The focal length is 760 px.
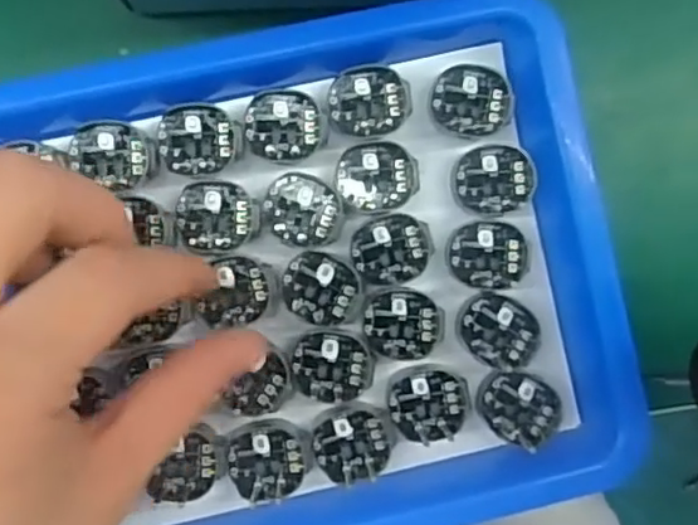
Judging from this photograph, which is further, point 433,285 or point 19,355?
point 433,285

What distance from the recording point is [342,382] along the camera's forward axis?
0.262m

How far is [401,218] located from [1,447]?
0.485 ft

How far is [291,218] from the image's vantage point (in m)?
0.261

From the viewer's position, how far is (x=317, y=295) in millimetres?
261

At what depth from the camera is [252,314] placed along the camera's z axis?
25.9cm

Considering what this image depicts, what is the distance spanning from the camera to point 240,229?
259 millimetres

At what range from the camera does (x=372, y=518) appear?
270 mm

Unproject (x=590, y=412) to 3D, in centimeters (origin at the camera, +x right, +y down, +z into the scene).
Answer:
(8.7, 5.4, 27.3)

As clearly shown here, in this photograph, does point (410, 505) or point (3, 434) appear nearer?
point (3, 434)

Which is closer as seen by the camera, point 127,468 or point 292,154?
point 127,468

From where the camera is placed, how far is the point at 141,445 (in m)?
0.197

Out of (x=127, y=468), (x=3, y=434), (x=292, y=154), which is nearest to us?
(x=3, y=434)

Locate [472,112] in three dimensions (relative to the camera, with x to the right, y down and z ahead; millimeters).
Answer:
(43, -52, 263)

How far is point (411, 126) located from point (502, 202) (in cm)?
4.2

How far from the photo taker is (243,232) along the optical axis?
26.0cm

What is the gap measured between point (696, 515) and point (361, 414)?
92.8cm

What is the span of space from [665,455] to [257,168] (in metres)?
0.964

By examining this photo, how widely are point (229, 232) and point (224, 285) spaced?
0.059 ft

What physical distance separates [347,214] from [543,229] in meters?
0.071

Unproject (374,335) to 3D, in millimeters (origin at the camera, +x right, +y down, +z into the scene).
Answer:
(9, 25, 263)

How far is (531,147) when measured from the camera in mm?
270

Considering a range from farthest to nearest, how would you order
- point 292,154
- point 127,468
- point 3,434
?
point 292,154
point 127,468
point 3,434
